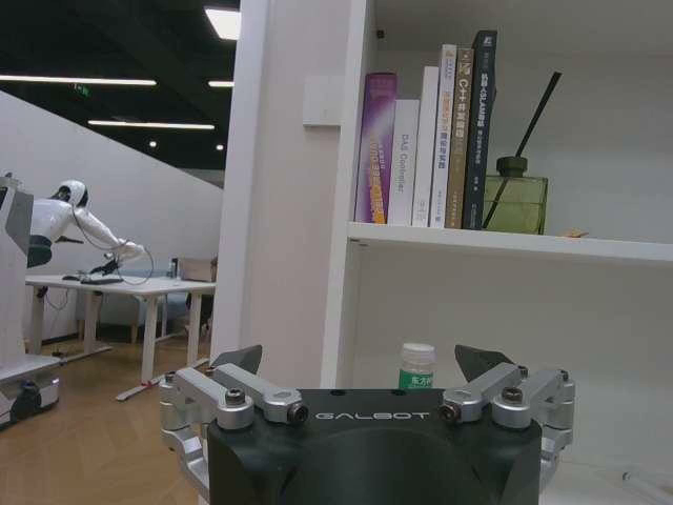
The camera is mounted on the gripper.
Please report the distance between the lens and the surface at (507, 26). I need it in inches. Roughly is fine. Roughly 24 inches from the viewpoint.
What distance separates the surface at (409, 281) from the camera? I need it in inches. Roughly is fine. About 28 inches from the camera.
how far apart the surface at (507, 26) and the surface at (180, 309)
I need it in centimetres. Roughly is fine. Somewhere around 431 centimetres.
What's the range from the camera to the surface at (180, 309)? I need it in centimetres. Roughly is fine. The depth is 437 centimetres.
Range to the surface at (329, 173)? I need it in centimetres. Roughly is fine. About 74 centimetres.
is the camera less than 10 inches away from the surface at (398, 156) No
